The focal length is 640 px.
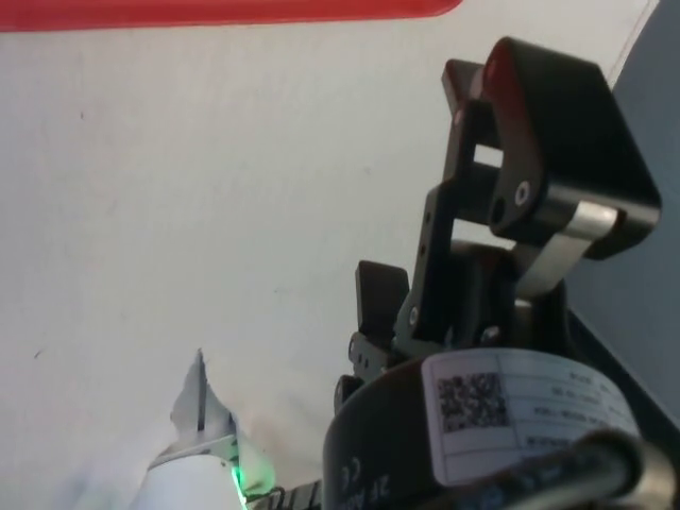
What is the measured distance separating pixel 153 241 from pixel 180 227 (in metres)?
0.025

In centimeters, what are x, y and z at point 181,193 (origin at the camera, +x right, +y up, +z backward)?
(-13.2, 6.0, -53.0)

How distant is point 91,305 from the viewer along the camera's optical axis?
0.570 meters

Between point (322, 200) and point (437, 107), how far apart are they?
0.134m

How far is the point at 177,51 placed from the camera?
44.6 centimetres

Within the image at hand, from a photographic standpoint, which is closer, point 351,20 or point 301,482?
point 351,20

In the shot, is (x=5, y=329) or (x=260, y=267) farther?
(x=260, y=267)

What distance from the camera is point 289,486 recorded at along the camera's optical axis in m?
1.001

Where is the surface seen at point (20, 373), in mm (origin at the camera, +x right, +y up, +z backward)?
(-290, -97, -589)

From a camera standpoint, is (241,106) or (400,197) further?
(400,197)

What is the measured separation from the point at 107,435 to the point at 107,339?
15.8cm

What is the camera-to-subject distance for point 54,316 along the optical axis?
56.0 centimetres

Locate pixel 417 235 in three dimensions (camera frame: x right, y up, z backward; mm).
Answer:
(82, 34, -708)

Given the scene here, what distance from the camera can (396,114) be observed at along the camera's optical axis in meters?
0.575

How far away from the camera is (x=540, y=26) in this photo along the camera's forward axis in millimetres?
577

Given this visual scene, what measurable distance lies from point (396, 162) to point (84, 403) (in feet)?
1.293

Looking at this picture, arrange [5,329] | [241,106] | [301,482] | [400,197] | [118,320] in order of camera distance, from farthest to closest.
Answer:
[301,482] > [400,197] > [118,320] > [5,329] > [241,106]

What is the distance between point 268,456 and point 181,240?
1.471 ft

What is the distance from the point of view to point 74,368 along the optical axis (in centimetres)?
61.5

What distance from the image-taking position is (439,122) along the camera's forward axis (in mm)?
605

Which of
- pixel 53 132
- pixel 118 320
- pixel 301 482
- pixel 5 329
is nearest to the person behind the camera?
pixel 53 132

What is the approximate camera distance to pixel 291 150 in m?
0.550

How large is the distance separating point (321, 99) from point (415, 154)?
0.132m
